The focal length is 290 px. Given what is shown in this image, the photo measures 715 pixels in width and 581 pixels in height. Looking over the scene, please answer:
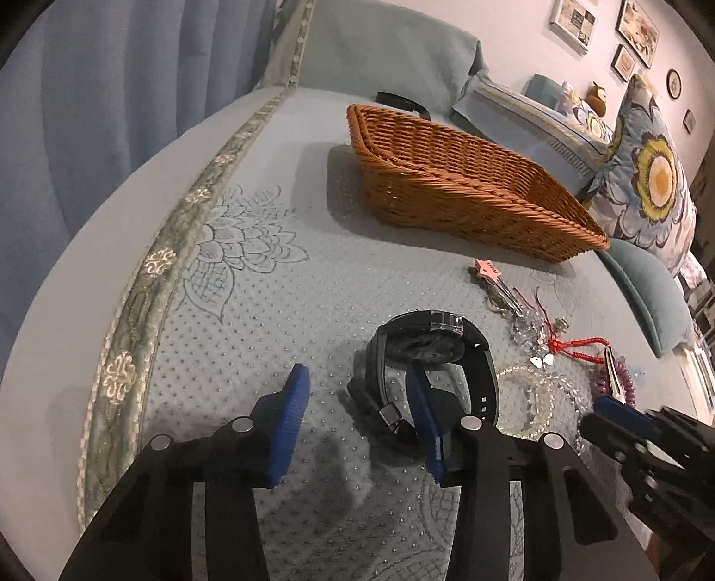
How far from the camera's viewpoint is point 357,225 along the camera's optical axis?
219 mm

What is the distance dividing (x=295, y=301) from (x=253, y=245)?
0.184ft

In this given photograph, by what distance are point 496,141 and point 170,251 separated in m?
0.884

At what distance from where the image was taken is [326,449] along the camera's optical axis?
0.107 metres

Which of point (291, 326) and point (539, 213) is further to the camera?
point (539, 213)

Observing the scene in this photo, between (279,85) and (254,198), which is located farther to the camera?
(279,85)

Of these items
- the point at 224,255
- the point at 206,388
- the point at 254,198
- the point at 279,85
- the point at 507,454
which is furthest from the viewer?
the point at 279,85

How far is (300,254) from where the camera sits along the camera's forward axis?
18.4 cm

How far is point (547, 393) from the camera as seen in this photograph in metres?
0.148

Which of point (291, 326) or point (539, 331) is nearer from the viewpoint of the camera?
point (291, 326)

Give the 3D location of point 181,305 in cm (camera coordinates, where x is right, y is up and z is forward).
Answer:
(-9.9, -0.8, 13.9)

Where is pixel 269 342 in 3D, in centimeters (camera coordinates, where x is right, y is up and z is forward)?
(-4.4, -2.6, 13.7)

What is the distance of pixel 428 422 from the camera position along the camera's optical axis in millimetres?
77

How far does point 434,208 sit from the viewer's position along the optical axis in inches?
8.00

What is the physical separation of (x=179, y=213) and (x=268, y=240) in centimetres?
8.9

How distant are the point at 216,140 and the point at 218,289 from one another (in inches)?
11.19

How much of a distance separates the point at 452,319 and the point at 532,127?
0.795 m

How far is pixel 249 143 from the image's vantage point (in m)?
0.307

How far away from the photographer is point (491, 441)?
6.3 centimetres

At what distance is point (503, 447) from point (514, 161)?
1.291 feet

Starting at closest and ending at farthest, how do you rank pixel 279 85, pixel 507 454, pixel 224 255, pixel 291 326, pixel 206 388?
1. pixel 507 454
2. pixel 206 388
3. pixel 291 326
4. pixel 224 255
5. pixel 279 85

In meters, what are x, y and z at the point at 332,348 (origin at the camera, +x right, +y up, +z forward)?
(-0.013, -0.029, 0.142)

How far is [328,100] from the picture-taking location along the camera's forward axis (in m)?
0.643
